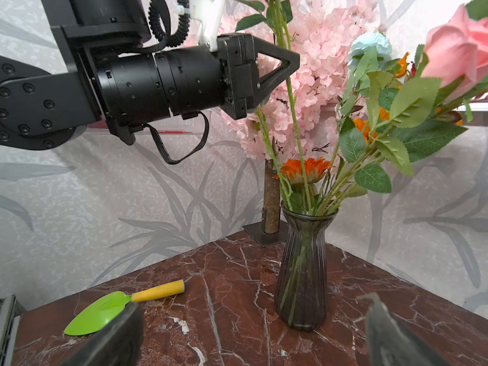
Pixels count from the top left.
how much distance between gripper fingers and the large pink bloom at (467,45)
Use cm. Roughly is fine. Answer in JSON.

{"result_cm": 21}

Does the vase at (301,290) sit on the left-hand side of the gripper in this picture? Answer in JSON.

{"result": false}

Distance the end effector must still advance to draw even with the vase at (301,290) in cm? Roughly is fine. Answer in JSON.

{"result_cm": 22}

